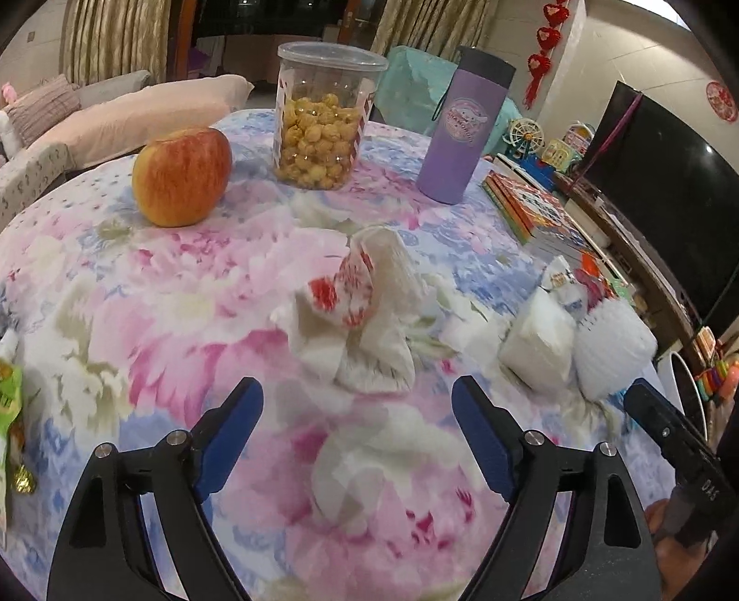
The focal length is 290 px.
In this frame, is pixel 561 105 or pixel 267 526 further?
pixel 561 105

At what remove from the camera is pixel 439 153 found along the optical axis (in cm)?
28.8

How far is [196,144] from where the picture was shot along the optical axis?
0.16 m

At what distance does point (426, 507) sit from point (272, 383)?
101 mm

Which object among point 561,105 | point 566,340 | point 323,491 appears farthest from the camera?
point 561,105

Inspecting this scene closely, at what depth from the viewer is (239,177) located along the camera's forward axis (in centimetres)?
25.7

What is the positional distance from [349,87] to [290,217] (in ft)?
0.43

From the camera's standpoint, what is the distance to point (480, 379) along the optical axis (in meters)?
0.17

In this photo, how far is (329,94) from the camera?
0.660 feet

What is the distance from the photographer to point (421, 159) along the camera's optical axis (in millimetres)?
410

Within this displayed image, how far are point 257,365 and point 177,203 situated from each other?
137 millimetres

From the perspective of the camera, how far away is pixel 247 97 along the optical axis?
1.41m

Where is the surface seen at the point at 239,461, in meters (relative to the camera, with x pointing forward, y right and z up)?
(0.107, -0.059, -0.073)

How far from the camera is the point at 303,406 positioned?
0.434 ft

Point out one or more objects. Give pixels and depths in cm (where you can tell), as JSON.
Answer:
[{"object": "popcorn jar", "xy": [322, 123], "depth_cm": 22.2}, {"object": "apple", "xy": [182, 176], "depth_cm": 15.8}, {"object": "purple flask", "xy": [462, 132], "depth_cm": 25.8}, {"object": "flowered tablecloth", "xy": [182, 323], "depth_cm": 13.8}, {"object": "white bin", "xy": [681, 398]}, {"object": "crumpled tissue", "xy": [364, 319], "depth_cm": 12.7}]

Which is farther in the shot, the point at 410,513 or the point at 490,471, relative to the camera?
the point at 410,513

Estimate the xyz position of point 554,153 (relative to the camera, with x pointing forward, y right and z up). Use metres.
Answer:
(1.298, 1.121, 0.874)

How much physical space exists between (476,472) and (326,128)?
28.6 centimetres
